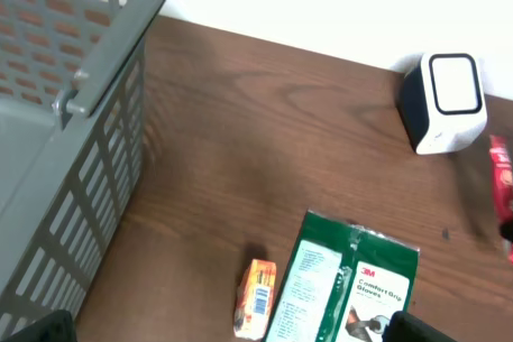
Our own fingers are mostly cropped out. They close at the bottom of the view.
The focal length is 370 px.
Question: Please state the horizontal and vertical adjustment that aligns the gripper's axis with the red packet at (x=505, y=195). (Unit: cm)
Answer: Right by 31.4 centimeters, then down by 10.0 centimeters.

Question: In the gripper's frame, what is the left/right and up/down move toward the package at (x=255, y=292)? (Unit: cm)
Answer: Right by 3.0 centimeters, then down by 16.9 centimeters.

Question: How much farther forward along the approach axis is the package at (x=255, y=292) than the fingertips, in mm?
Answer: Roughly 216 millimeters.

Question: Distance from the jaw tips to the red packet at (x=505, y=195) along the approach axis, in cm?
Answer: Roughly 29.7 centimeters.

